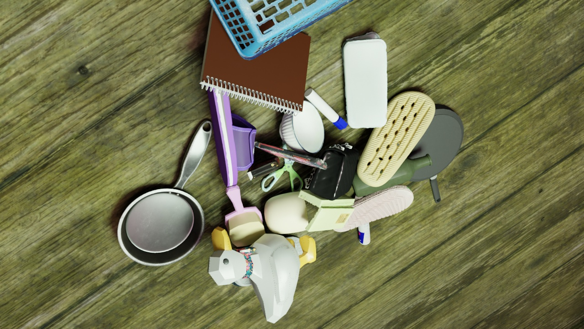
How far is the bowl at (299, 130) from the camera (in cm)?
92.6
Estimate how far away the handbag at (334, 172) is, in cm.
99.3
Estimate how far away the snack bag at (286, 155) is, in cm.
91.3
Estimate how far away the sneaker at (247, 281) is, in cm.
110.7
